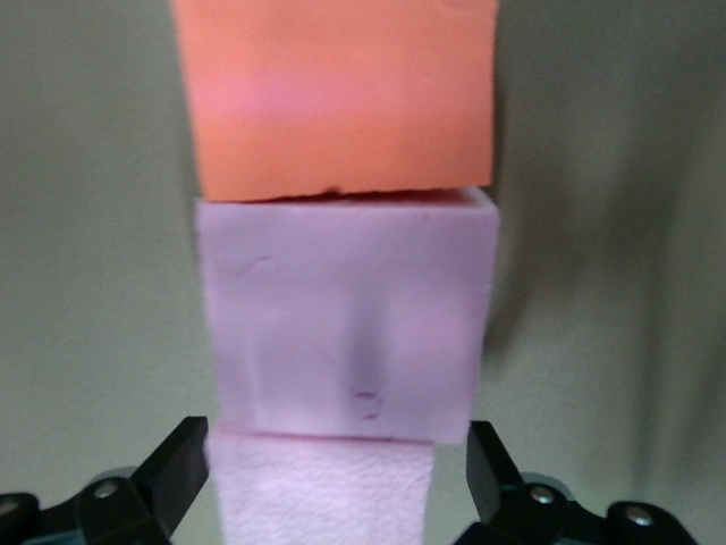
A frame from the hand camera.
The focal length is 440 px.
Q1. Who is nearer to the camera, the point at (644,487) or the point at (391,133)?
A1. the point at (391,133)

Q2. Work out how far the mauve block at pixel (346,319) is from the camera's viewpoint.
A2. 10 cm

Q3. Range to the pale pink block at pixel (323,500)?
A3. 12 cm

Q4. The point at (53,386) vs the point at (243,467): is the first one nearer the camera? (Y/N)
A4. N

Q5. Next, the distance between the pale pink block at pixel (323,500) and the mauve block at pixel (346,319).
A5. 5 cm

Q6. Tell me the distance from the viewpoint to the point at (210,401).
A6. 18 cm

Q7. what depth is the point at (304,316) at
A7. 10 cm

